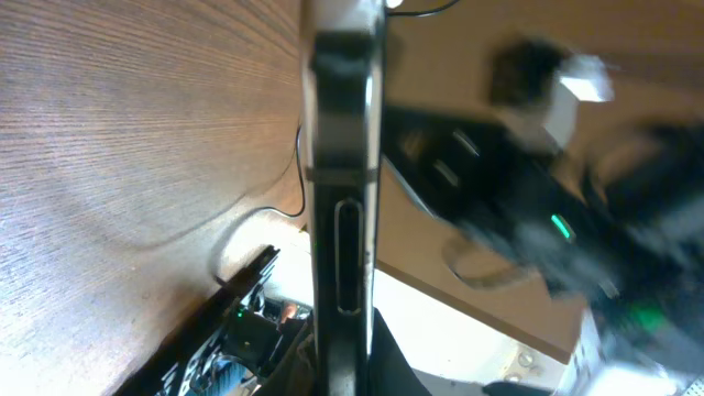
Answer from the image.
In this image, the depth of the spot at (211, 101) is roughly 26 cm.
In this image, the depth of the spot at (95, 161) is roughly 18 cm.
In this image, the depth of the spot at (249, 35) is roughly 26 cm.
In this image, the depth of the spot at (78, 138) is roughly 16 cm.
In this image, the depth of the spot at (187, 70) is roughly 22 cm.
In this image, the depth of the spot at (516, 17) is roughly 77 cm.
